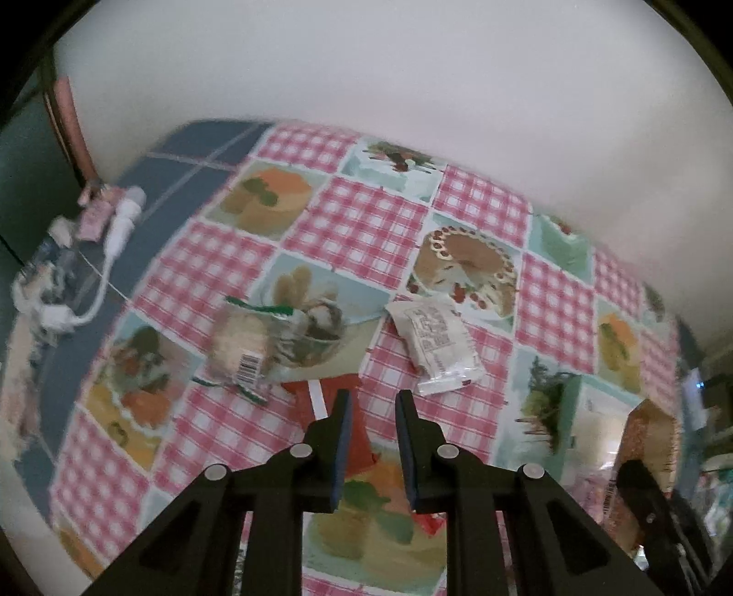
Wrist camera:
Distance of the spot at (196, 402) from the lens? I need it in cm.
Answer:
Maybe 19.1 cm.
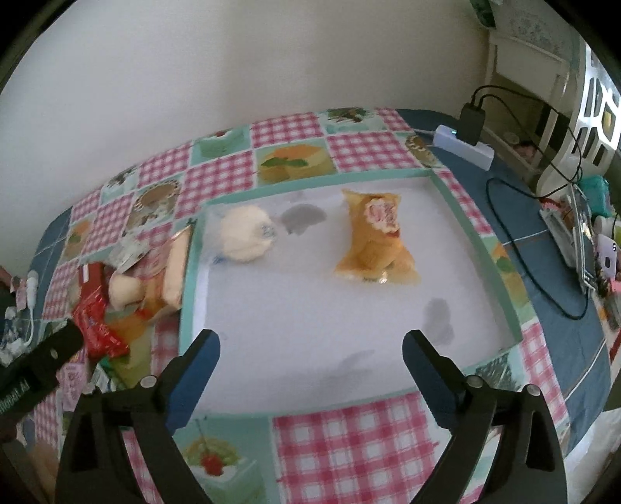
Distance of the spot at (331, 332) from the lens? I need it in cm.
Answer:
Maybe 19.9 cm.
